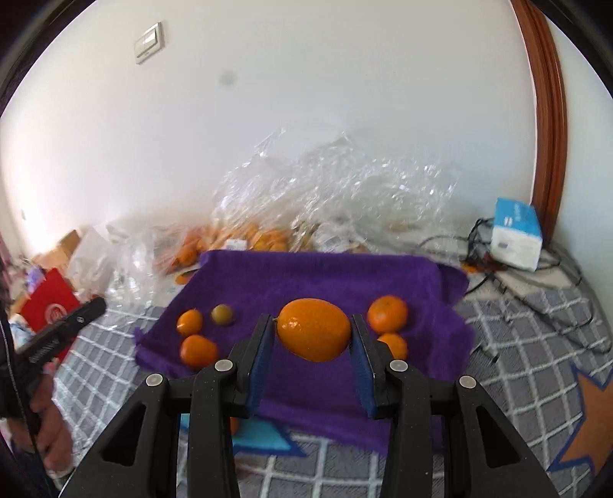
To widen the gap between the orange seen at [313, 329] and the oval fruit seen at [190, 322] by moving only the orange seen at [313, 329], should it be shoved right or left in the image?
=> right
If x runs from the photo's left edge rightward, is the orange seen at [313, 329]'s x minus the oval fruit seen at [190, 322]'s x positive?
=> yes
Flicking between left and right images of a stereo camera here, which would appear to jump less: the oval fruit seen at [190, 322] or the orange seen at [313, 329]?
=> the oval fruit
